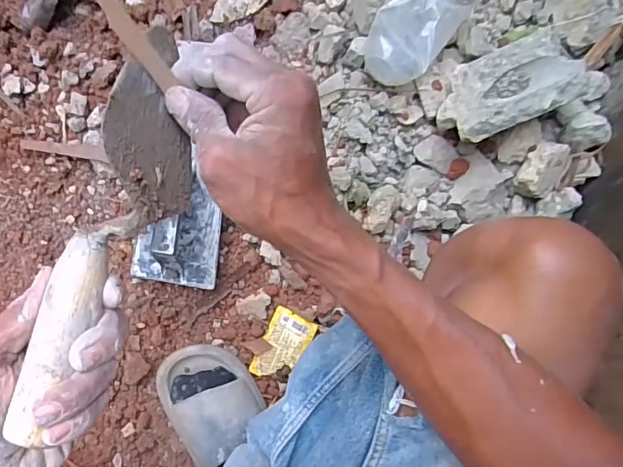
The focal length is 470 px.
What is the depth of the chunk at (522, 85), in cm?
56.0
